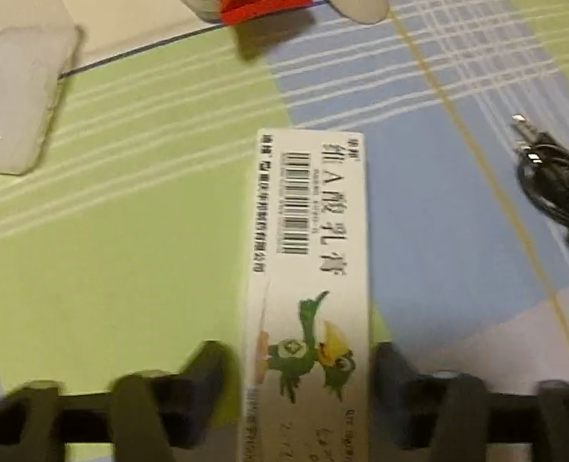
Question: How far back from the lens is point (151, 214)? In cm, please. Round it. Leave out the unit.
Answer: 19

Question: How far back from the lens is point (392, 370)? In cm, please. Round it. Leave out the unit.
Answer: 12

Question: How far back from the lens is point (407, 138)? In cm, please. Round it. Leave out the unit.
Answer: 21

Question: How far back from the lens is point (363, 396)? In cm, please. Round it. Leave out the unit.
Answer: 14

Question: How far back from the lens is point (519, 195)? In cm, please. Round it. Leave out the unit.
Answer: 20

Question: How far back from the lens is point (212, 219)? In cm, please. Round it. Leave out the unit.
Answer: 19

